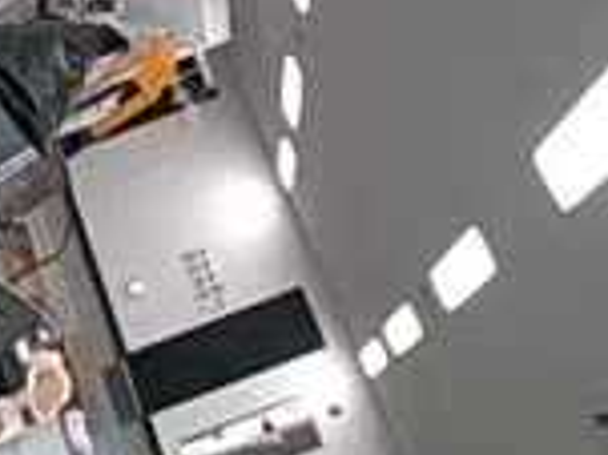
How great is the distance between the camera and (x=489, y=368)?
583.4 cm

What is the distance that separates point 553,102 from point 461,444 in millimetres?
4231

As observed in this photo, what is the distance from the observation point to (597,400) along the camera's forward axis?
444.8 centimetres

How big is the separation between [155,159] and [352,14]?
16.117 ft

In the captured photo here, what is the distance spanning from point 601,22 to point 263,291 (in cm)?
739.9

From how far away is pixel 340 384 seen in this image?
10281mm

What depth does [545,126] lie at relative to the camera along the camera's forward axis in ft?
12.429

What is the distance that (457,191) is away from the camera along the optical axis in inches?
199.28

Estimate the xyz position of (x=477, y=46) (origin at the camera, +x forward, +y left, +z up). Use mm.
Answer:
(4063, -764, 825)

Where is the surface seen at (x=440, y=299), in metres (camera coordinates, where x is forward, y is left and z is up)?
(6.233, -0.894, -0.478)

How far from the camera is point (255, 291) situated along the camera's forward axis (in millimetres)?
10171

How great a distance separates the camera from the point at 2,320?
127.9 cm

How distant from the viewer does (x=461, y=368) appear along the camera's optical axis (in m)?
6.409

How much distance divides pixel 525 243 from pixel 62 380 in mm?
2975

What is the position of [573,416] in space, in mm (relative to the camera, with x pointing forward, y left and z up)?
(4817, -1335, -947)

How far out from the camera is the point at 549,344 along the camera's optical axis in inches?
186.51
